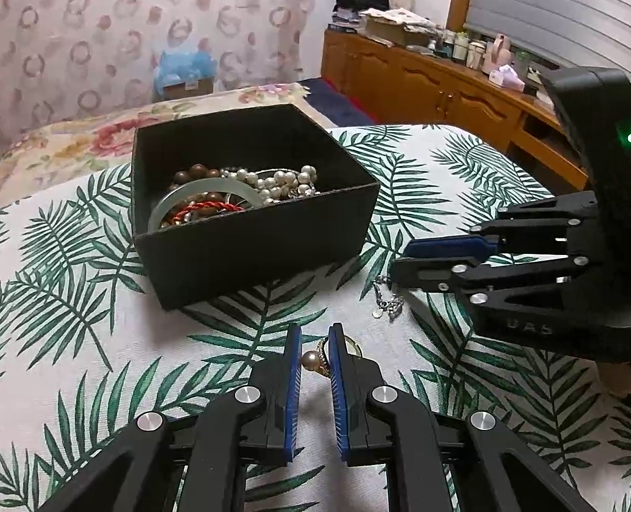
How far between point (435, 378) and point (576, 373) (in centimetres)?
11.7

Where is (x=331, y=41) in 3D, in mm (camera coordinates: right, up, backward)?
(109, 1489, -1843)

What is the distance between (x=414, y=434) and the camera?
0.063 meters

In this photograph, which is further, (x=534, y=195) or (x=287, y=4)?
(x=287, y=4)

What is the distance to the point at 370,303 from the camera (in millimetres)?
181

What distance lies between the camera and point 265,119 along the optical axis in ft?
0.773

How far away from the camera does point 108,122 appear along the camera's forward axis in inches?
37.89

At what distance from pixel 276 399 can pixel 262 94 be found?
1361 millimetres

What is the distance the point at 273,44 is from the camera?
1743 millimetres

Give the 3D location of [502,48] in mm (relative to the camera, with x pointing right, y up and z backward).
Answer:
(915, 1017, -1106)

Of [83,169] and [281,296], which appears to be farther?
[83,169]

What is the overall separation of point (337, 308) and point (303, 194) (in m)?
0.076

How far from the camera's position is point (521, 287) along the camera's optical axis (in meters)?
0.117

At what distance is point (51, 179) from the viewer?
2.251 feet

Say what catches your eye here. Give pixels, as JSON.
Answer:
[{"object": "ring", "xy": [322, 357]}]

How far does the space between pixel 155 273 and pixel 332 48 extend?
2256 millimetres

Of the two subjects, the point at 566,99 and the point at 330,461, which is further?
the point at 330,461

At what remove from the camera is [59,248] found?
0.180 metres
